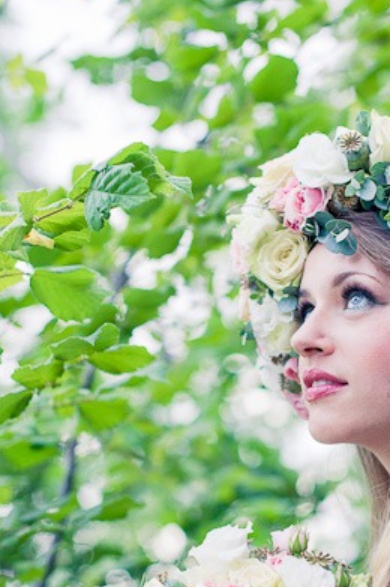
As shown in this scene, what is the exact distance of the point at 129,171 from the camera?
150cm

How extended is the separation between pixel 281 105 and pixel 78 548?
1815mm

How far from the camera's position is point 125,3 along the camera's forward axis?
3139mm

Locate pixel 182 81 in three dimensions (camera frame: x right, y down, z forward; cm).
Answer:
(-4, -63, 272)

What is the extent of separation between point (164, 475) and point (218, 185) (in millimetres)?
1764

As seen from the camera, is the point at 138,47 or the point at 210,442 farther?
the point at 210,442

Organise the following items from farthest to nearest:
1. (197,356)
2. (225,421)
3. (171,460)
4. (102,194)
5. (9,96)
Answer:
(9,96)
(225,421)
(171,460)
(197,356)
(102,194)

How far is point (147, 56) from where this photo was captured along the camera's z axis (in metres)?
2.90

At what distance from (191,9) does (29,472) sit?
2.03m

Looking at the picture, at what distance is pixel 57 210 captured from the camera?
1569 mm

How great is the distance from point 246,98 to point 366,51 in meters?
0.59

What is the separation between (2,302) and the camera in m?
2.37

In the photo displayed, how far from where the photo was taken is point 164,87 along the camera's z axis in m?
2.68

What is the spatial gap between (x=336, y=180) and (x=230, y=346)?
4.89 feet

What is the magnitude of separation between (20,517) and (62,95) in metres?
1.77

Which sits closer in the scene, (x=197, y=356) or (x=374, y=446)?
(x=374, y=446)

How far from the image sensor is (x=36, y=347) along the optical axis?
8.65 ft

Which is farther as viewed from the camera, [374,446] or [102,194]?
[374,446]

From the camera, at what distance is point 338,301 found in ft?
6.13

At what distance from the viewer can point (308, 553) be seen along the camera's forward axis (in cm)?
169

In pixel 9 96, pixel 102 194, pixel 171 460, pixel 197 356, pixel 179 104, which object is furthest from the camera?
pixel 9 96

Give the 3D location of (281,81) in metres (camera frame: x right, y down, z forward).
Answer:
(0.23, -0.57, 2.43)

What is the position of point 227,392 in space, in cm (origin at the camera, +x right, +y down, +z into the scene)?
(15, 45, 401)
